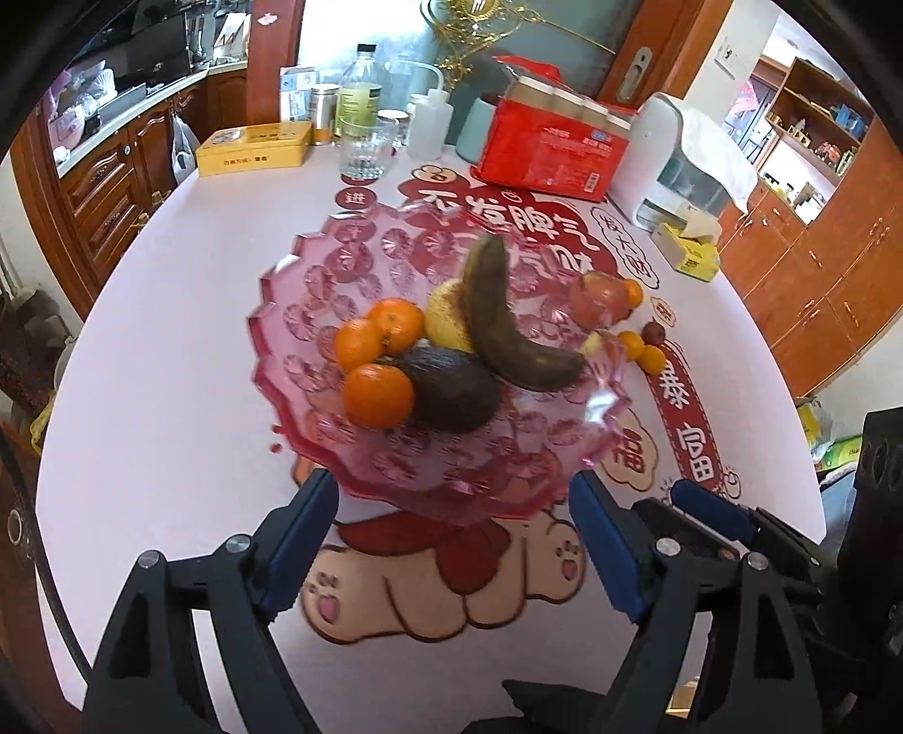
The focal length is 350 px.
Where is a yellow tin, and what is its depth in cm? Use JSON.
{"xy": [254, 150], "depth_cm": 37.1}
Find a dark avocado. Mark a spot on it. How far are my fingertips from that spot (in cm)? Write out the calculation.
Where the fingertips would meet: pixel (448, 473), depth ~ 13.1 cm
Dark avocado: pixel (452, 390), depth ~ 21.8 cm
Forward = object depth - fingertip depth = 21.8 - 13.1 = 8.7 cm
Right of the fingertips ~ 0.2 cm
Down from the fingertips ~ -3.0 cm
Total distance = sqrt(forward**2 + right**2 + down**2) = sqrt(8.7**2 + 0.2**2 + (-3.0)**2) = 9.2 cm
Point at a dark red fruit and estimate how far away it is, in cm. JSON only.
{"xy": [653, 332], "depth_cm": 36.7}
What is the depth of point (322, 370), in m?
0.229
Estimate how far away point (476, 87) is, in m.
0.475
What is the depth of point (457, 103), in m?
0.505
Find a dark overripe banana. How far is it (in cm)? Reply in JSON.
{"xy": [503, 317], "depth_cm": 21.4}
